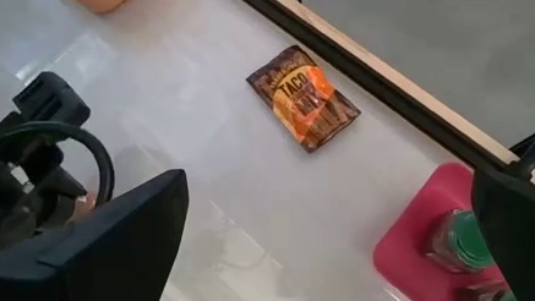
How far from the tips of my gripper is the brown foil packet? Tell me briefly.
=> Around 34.5 cm, I'd say.
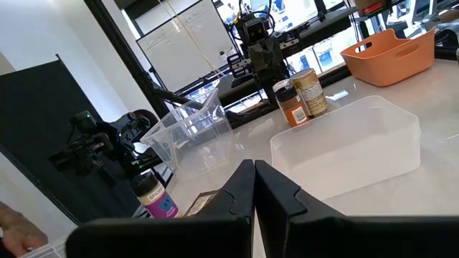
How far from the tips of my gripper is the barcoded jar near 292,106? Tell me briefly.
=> Around 41.9 cm, I'd say.
